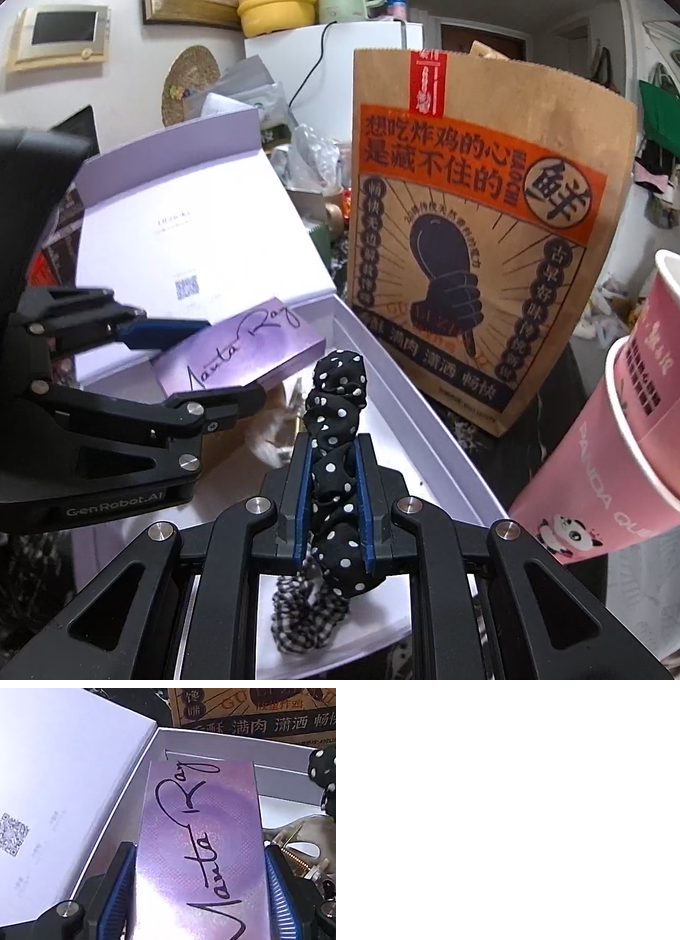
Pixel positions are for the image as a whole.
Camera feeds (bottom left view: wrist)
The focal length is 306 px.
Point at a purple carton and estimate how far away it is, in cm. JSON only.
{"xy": [200, 857], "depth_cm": 11.0}
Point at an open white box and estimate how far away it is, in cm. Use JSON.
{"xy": [297, 773], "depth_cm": 19.3}
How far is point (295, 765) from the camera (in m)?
0.190
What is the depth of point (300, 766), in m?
0.189
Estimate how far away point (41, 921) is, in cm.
6.8
